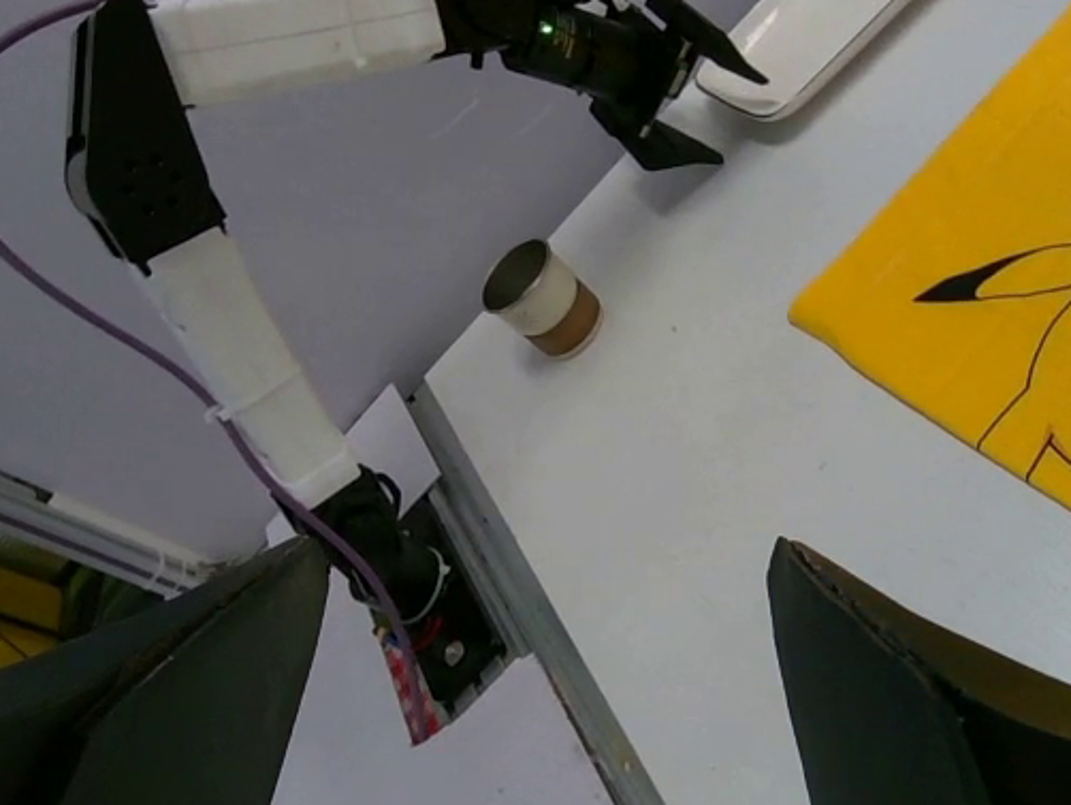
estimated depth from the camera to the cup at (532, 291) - 27 in.
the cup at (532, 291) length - 4 in.
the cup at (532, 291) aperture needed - 3 in.
